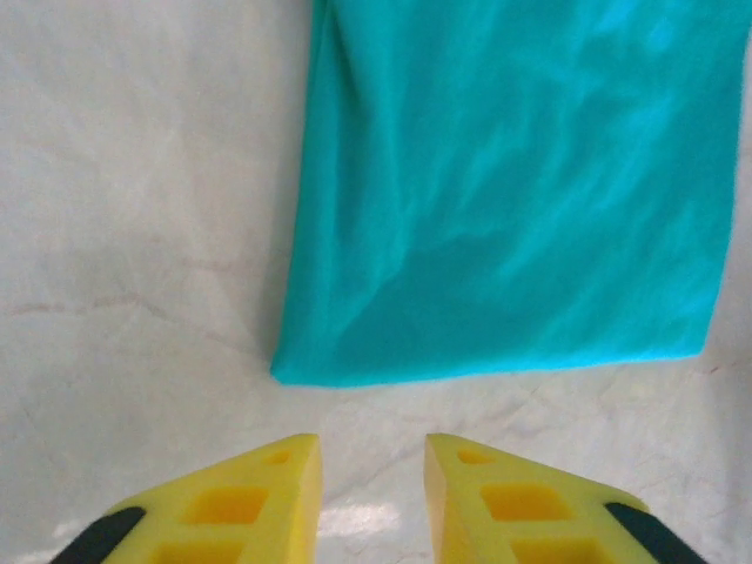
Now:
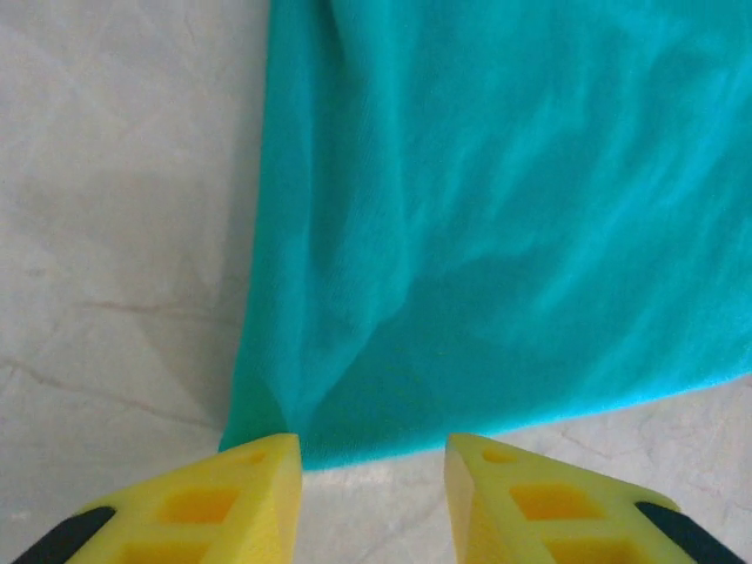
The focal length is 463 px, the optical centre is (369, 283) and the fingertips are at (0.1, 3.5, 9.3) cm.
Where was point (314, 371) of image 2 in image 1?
[338, 310]
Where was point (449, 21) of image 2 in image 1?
[425, 76]
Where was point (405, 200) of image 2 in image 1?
[400, 195]
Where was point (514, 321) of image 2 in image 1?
[482, 286]
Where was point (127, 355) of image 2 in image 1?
[209, 298]
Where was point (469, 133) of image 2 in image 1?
[443, 151]
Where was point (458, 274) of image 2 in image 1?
[440, 248]
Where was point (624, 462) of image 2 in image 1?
[587, 425]
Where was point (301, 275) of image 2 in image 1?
[328, 241]
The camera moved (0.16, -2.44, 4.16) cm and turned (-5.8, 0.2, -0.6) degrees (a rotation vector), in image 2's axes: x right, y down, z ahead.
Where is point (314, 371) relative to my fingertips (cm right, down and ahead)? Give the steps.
Match in image 1: (338, 310)
Lens distortion: small
Corrected for the turn = (338, 310) rotated by (5.8, -0.2, 0.6) degrees = (336, 263)
Disparity in y = 263 - 371 = -108 px
Pixels from centre = 263 - 283 = -20 px
Depth = (focal length × move down - pixels from centre × move ahead) / disparity = (463 × (-2.44) - (-20) × 4.16) / (-108) = (-1129.72 - (-83.2)) / (-108) = -1046.52 / (-108) = 9.7 cm
Right of the camera = (x - centre x) × depth / focal length = (314 - 369) × 9.7 / 463 = -1.2 cm
Down from the camera = (y - centre y) × depth / focal length = (371 - 283) × 9.7 / 463 = 1.8 cm
From the fingertips = (right, down, depth) - fingertips = (-1.2, 1.8, 9.7) - (0.1, 3.5, 9.3) = (-1.3, -1.7, 0.4) cm
Would the fingertips close on that exact spot? maybe
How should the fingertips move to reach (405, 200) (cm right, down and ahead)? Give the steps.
Match in image 1: (400, 195)
Lens distortion: small
Corrected for the turn = (400, 195) rotated by (5.8, -0.2, 0.6) degrees = (400, 146)
Disparity in y = 146 - 200 = -54 px
Pixels from centre = 146 - 283 = -137 px
Depth = (focal length × move down - pixels from centre × move ahead) / disparity = (463 × (-2.44) - (-137) × 4.16) / (-54) = (-1129.72 - (-569.92)) / (-54) = -559.8 / (-54) = 10.4 cm
Right of the camera = (x - centre x) × depth / focal length = (405 - 369) × 10.4 / 463 = 0.8 cm
Down from the camera = (y - centre y) × depth / focal length = (200 - 283) × 10.4 / 463 = -1.9 cm
From the fingertips = (right, down, depth) - fingertips = (0.8, -1.9, 10.4) - (0.1, 3.5, 9.3) = (0.7, -5.4, 1.1) cm
Would the fingertips close on that exact spot? no
